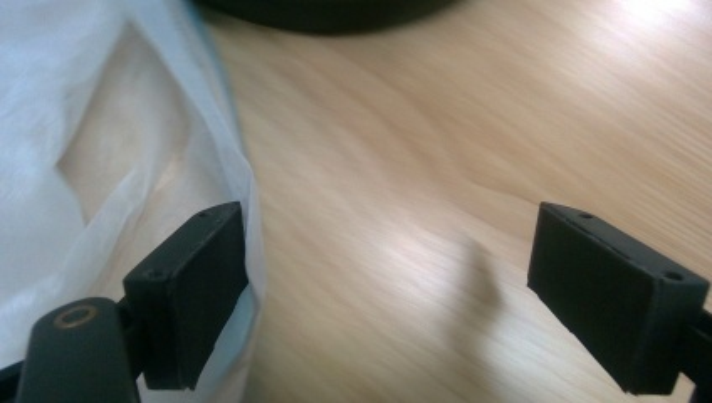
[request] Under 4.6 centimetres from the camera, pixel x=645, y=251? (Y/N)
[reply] N
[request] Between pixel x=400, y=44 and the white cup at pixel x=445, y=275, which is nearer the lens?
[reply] Not visible
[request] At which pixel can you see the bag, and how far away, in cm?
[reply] x=76, y=151, 10.7 centimetres
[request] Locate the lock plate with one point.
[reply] Not in frame
